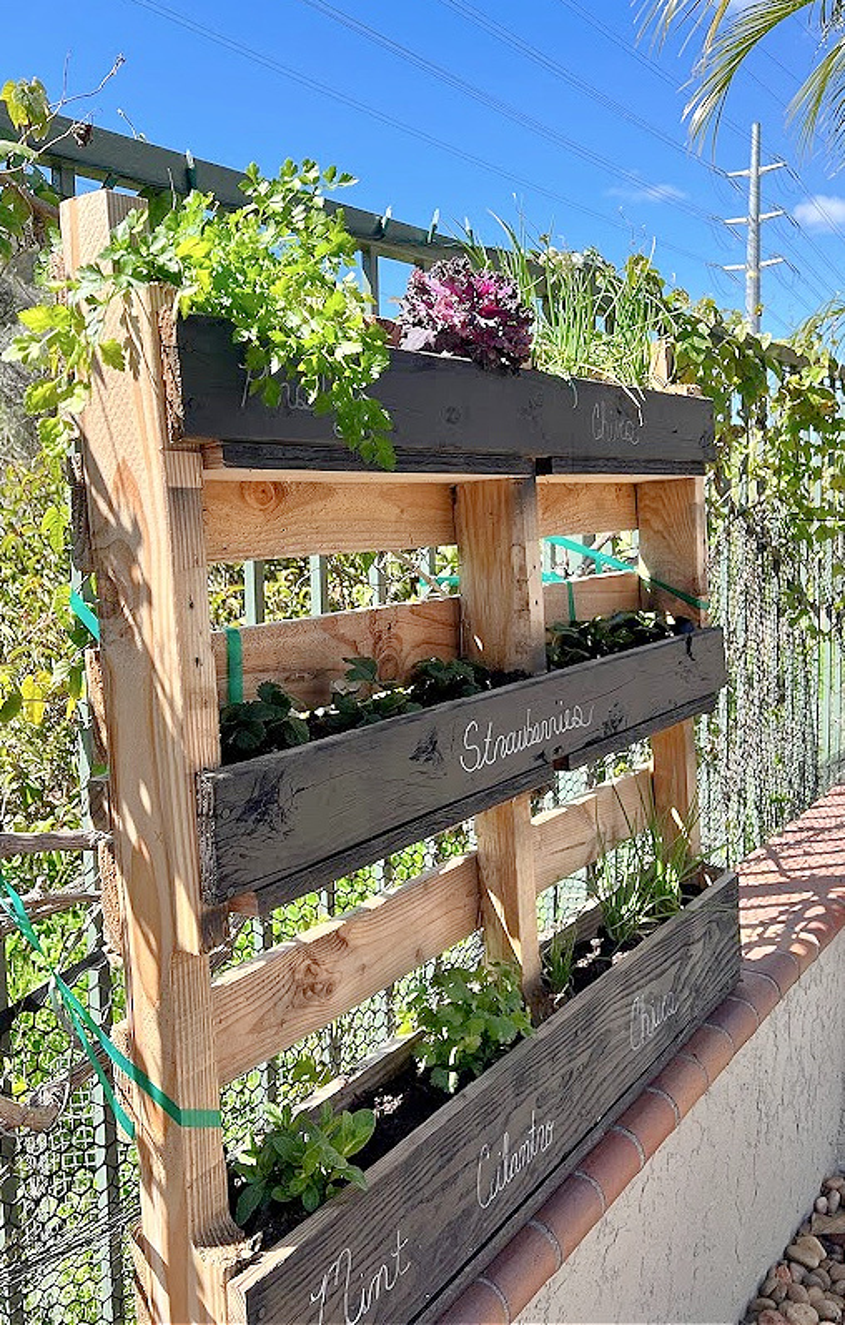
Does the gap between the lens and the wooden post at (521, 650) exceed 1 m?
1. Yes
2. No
1
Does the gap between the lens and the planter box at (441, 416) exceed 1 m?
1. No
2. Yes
2
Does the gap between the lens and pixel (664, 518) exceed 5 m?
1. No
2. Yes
1
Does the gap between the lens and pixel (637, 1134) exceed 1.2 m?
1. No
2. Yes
2
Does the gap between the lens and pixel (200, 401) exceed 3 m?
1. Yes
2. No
2
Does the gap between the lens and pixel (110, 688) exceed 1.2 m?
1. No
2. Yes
2
